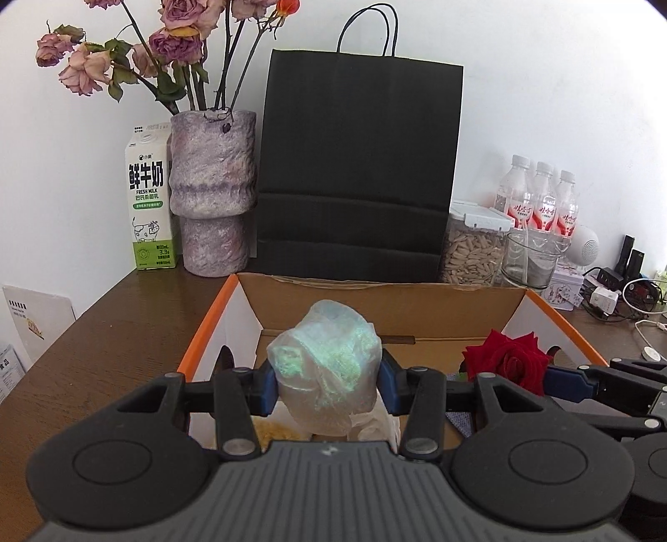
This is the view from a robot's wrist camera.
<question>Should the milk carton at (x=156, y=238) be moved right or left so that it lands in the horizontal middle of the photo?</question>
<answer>Right</answer>
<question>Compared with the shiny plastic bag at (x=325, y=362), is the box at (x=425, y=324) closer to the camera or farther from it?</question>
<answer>Farther</answer>
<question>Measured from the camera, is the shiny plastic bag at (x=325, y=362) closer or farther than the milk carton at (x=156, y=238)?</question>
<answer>Closer</answer>
